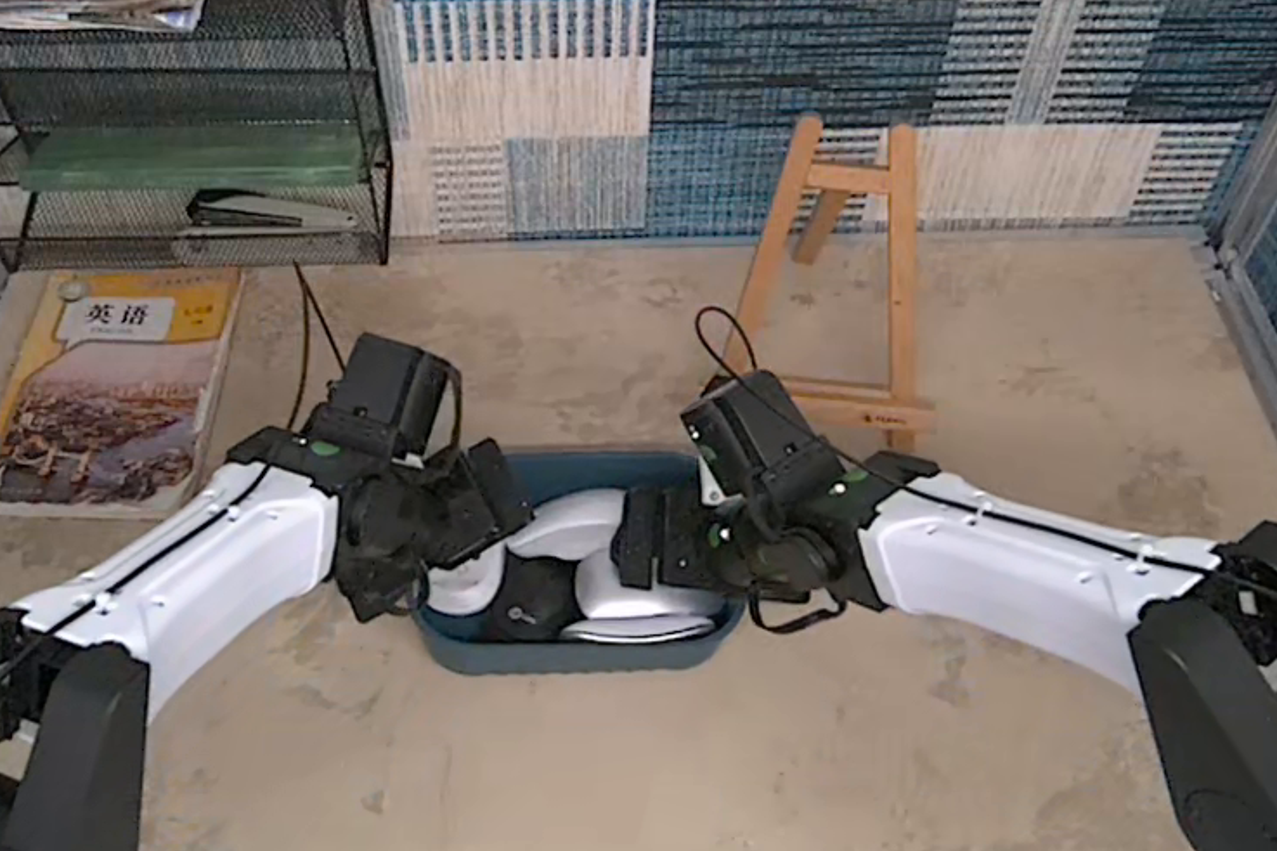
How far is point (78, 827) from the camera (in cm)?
47.0
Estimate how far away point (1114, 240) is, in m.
1.249
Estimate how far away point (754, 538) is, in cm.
79.0
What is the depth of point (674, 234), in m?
1.256
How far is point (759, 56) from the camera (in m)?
1.113
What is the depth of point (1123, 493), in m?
1.053
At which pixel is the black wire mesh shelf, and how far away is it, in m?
(213, 139), 1.132 m
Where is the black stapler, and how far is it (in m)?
(215, 205), 1.120 m
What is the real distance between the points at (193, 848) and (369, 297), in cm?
50.2
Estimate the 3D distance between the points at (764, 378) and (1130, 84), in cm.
59.4
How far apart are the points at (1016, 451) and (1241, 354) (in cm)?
25.2
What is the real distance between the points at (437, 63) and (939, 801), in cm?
69.7
